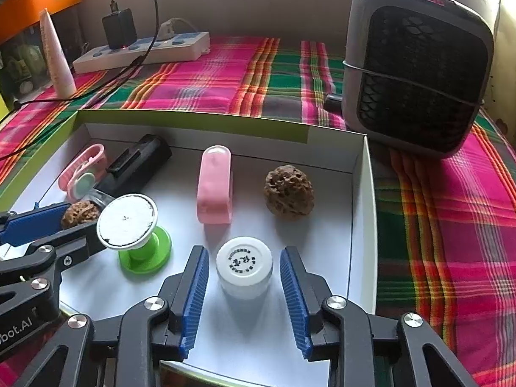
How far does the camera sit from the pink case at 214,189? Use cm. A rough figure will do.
approx. 14 centimetres

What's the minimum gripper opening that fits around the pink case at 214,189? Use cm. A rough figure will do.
approx. 2 centimetres

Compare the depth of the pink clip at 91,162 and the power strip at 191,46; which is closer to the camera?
the pink clip

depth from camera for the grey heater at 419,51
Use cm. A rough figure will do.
approx. 13 centimetres

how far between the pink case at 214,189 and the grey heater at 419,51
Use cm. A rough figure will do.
approx. 16 centimetres

